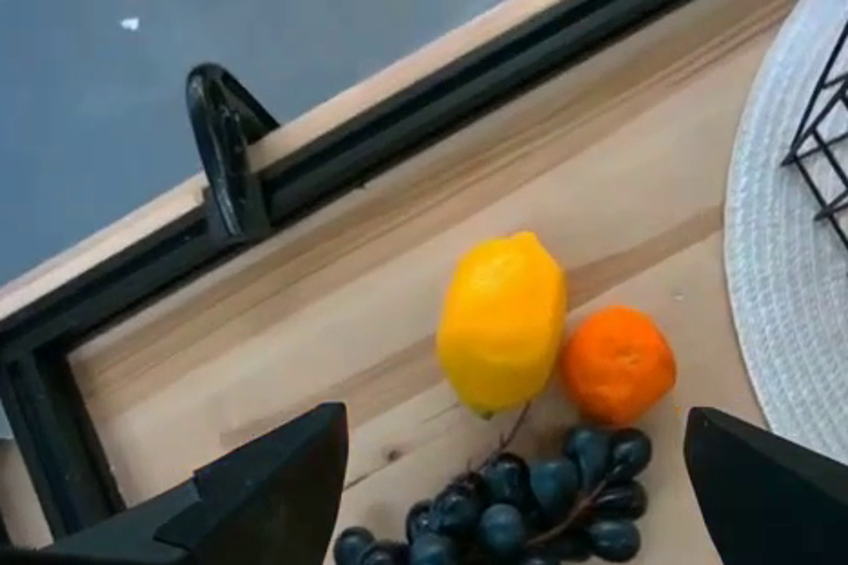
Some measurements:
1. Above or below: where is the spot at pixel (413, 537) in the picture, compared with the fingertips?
below
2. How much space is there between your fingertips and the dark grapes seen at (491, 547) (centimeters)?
around 10.3 cm
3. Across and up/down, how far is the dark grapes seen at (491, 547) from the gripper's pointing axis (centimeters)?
0.5 cm left; 8.0 cm down
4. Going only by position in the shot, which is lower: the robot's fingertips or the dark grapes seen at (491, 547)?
the dark grapes seen at (491, 547)
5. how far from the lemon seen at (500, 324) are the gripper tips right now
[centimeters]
around 9.8 cm
